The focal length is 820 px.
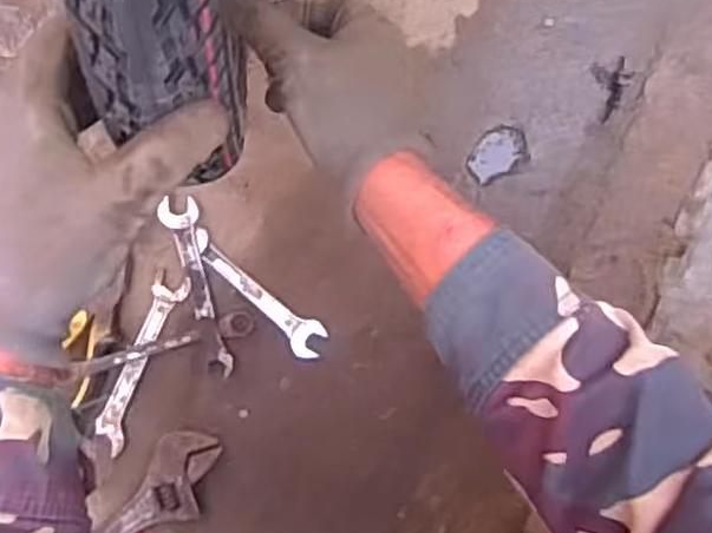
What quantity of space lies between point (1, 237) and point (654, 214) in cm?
52.0

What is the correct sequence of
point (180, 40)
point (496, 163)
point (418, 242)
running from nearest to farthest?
point (180, 40) < point (418, 242) < point (496, 163)

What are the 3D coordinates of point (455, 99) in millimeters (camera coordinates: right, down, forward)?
(79, -139, 687)

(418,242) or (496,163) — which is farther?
(496,163)

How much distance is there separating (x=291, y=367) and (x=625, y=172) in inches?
12.37

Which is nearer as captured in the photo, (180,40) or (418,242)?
(180,40)

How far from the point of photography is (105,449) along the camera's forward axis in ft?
2.32

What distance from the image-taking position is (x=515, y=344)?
0.41 metres

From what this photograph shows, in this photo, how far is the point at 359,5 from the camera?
1.537 ft

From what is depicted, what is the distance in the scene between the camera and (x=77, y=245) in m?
0.33

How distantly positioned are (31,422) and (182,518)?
0.39 m

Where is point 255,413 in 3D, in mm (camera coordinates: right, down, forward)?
(-90, 127, 711)

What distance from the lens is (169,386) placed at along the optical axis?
709 millimetres

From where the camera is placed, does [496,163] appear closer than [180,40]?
No

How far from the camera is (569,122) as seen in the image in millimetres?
687

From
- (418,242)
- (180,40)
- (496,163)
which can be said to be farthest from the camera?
(496,163)

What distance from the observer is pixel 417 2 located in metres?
0.68

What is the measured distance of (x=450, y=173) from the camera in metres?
0.69

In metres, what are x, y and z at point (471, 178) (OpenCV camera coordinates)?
(0.092, -0.074, 0.693)

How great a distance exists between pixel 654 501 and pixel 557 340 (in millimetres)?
79

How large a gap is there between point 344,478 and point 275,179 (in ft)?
0.86

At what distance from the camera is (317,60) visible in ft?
1.44

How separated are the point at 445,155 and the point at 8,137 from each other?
1.386 ft
